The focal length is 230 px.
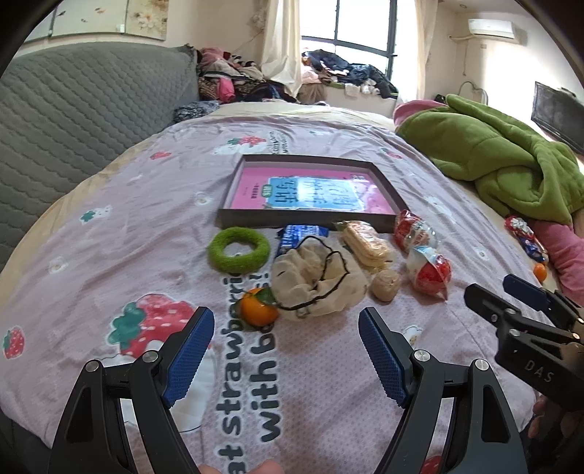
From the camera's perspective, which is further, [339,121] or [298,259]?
[339,121]

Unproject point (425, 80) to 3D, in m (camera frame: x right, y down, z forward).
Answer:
(1.809, -2.242, 1.921)

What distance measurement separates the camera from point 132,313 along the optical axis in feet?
0.626

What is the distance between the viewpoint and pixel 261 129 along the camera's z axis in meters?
0.701

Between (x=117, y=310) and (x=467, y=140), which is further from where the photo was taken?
(x=467, y=140)

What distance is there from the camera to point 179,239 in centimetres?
28.5

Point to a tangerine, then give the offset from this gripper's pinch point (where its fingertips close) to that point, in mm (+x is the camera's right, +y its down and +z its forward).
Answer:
[257,309], offset (-27, 18, 62)

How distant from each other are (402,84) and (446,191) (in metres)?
2.921

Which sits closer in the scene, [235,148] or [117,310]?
[117,310]

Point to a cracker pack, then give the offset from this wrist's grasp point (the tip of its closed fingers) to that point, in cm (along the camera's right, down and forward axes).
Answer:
[366,245], offset (9.3, -4.1, 12.7)

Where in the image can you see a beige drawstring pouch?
(317, 280)

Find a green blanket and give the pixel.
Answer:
[504,160]

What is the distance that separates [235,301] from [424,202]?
416 mm

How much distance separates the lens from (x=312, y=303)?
0.523 feet

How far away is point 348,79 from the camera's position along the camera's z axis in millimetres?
2136

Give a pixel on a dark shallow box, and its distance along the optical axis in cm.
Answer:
[387, 190], 40.7 cm

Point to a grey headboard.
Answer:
[72, 120]

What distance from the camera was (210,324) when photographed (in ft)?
0.354

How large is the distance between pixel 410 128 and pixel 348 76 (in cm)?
224.4

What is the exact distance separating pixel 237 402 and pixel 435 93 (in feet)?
11.802

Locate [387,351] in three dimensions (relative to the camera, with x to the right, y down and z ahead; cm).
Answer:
(3.9, 4.0, 7.6)

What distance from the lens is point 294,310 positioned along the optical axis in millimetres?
162

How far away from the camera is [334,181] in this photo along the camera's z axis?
1.452 feet
